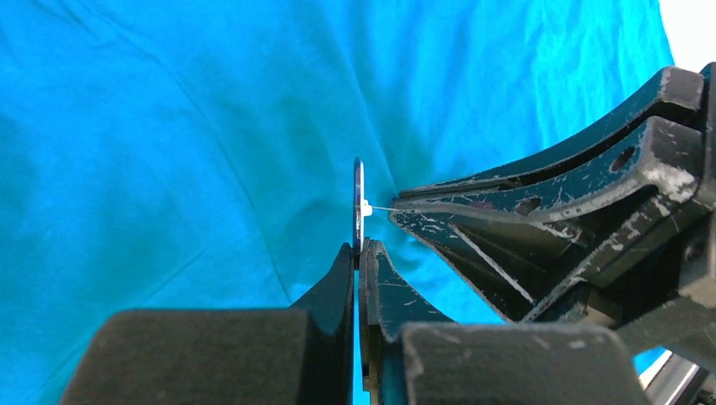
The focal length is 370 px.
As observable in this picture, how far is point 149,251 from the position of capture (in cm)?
15.0

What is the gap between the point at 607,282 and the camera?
0.106 meters

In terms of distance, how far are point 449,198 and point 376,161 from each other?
0.057 m

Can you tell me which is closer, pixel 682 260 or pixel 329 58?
pixel 682 260

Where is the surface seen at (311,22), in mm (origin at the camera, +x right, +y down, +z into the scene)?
(-26, -89, 180)

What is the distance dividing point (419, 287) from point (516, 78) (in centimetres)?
15.5

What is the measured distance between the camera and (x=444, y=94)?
0.221 m

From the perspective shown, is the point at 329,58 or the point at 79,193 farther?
the point at 329,58

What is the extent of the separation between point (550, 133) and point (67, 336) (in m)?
0.297

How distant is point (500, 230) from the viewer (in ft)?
0.469

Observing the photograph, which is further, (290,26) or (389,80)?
(389,80)

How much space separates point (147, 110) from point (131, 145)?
1.6 cm

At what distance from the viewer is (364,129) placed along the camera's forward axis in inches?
7.74

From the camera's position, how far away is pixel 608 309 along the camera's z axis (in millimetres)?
108

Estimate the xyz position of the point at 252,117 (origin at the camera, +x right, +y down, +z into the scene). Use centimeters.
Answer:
(-5.2, -3.9, 16.9)

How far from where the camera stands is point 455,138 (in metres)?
0.226

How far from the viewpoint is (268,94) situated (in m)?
0.172

